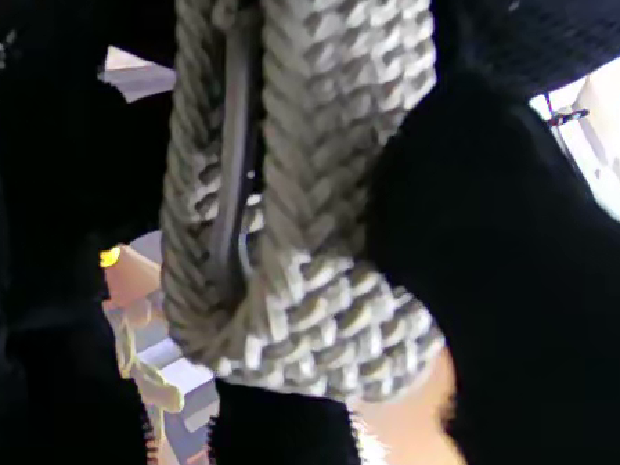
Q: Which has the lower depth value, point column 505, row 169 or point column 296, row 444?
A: That's point column 505, row 169.
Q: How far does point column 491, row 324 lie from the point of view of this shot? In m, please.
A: Somewhere near 0.073m.
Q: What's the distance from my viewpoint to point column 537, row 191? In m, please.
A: Maybe 0.079m.
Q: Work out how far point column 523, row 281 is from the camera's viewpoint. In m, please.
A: 0.073m or so.
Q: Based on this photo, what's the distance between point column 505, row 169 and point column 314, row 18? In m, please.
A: I'd say 0.032m.
